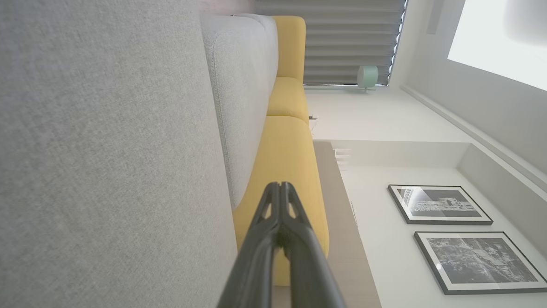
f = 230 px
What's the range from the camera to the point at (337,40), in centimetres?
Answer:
From where the picture was taken, the point at (337,40) is about 346.6 cm away.
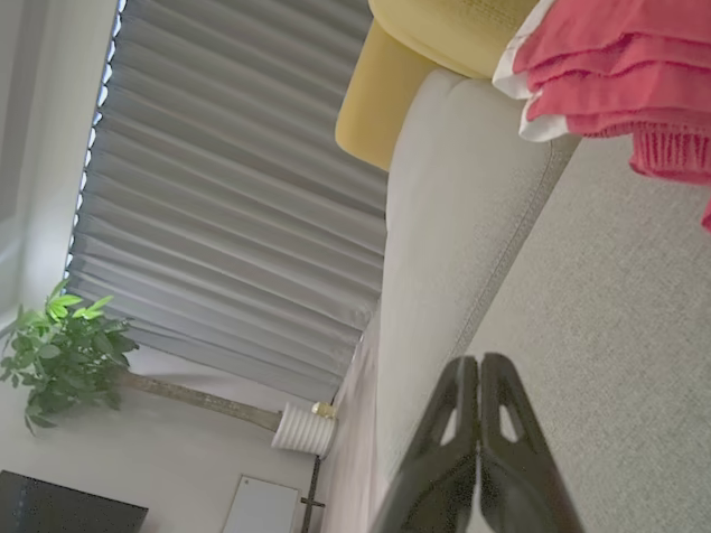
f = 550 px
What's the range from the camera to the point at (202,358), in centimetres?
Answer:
From where the picture was taken, the point at (202,358) is about 457.1 cm away.
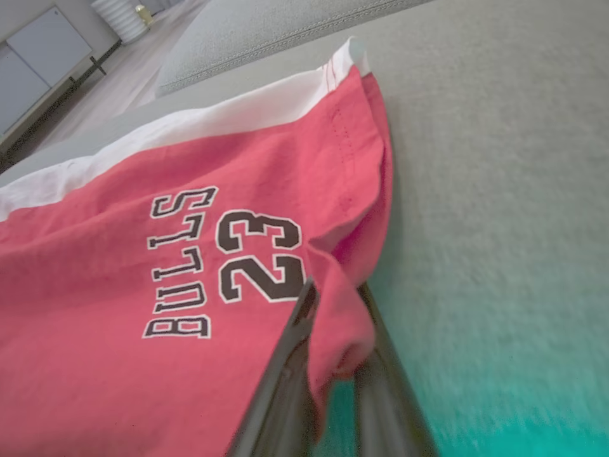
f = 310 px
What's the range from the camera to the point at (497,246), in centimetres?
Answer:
From where the picture was taken, the point at (497,246) is about 8.8 cm away.
